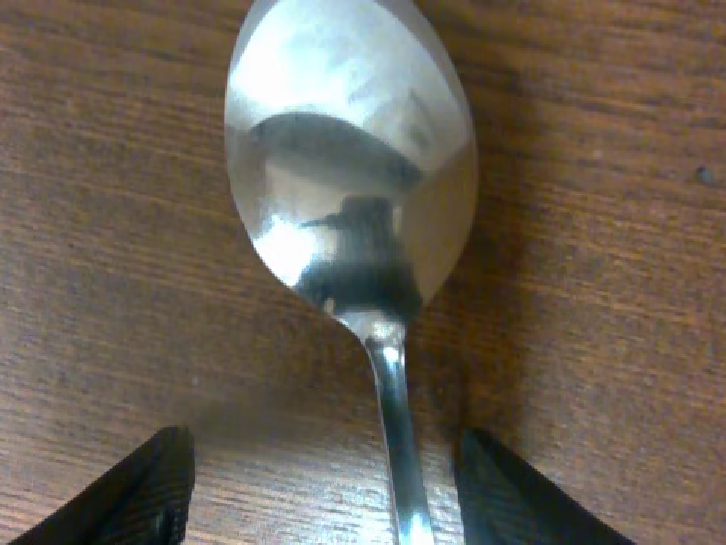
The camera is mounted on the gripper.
The estimated depth of pixel [185, 71] from the camera is 0.091 m.
In this image, the depth of pixel [392, 447] is roughly 0.098 m.
Between pixel [34, 47] and pixel [567, 518], the object deeper in the scene is pixel [34, 47].
The estimated depth of pixel [23, 520] from the camera is 0.095 m.
The distance from the camera to pixel [499, 150] is 0.097 m.
By my estimate, pixel [342, 62] is 0.077 m from the camera.
Measured point to point, pixel [342, 62] and pixel [34, 47] are 0.061 m apart.
Pixel [392, 447] and pixel [23, 520] are 0.078 m apart.
